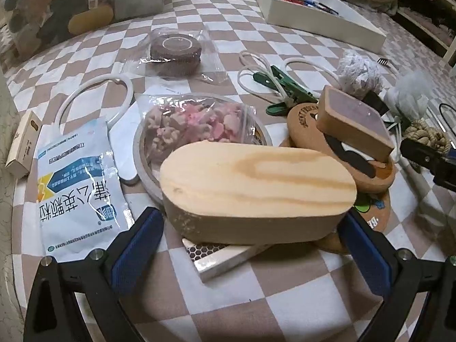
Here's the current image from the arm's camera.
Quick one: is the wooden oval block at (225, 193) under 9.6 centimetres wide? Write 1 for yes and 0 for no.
1
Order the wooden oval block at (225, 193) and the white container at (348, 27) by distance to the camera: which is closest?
It looks like the wooden oval block is nearer.
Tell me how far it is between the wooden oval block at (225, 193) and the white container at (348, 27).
Best guess: 0.407 metres.
